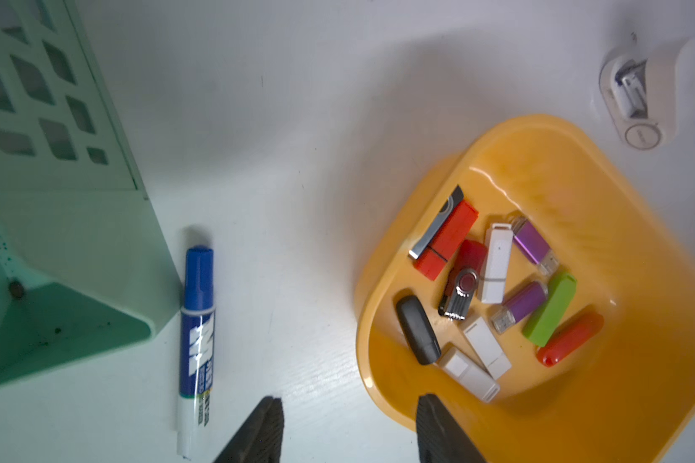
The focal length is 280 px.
1. To aim at the red drive seen at 445,244, where should the TCP go, across and up or down?
(1) 0.061m to the left / 0.005m up
(2) 0.061m to the right / 0.005m up
2
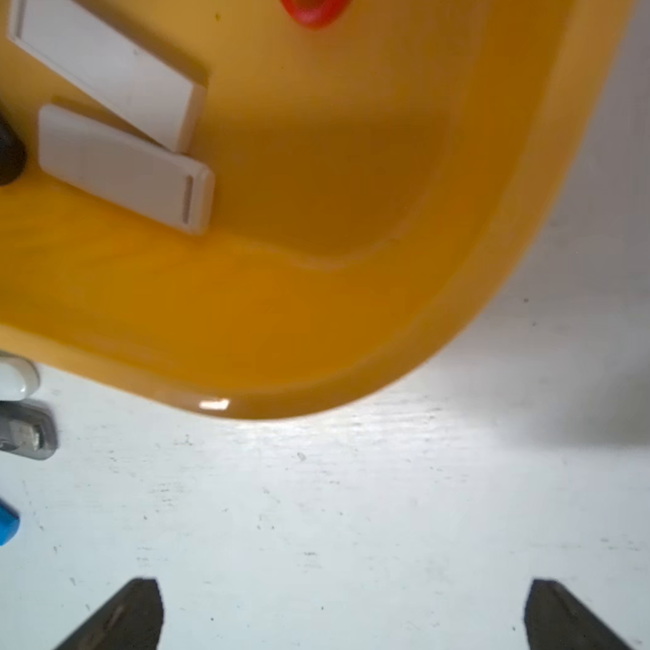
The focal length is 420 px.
2. To aim at the frosted white rectangular drive seen at 60,34, where should the TCP go, across and up or down?
(1) 0.076m to the left / 0.113m up
(2) 0.076m to the left / 0.113m down
(3) 0.076m to the right / 0.113m down
(4) 0.076m to the right / 0.113m up
1
